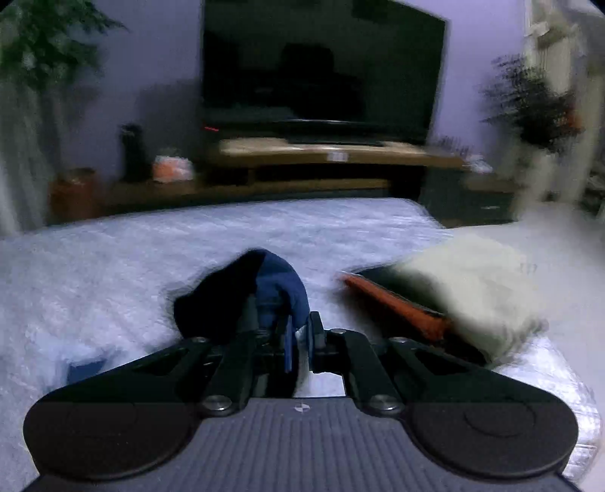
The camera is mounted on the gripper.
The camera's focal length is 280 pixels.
Input: Tell me: the spot at column 118, row 129 or the spot at column 224, row 480, which is nearer the camera?
Output: the spot at column 224, row 480
Input: How much distance separates the camera from the spot at column 314, row 188? Answer in mm.
Output: 1067 mm
Input: Which lies at the greater depth: the spot at column 264, row 239 or the spot at column 345, row 148?
Output: the spot at column 345, row 148
Input: Of the spot at column 445, row 162 and the spot at column 61, row 177, which lies nearer to the camera?
Output: the spot at column 61, row 177
Input: Tell me how far it is between the spot at column 61, row 177 and the spot at column 264, row 239. Answer in mm.
Output: 1070 mm
Input: How far off is the spot at column 345, row 148 from the spot at column 445, row 162? Answer in mm.
Output: 522 mm
Input: Compute the norm of the vector from the spot at column 224, row 480 to the spot at column 118, row 129. Answer in mm.
Output: 1512 mm
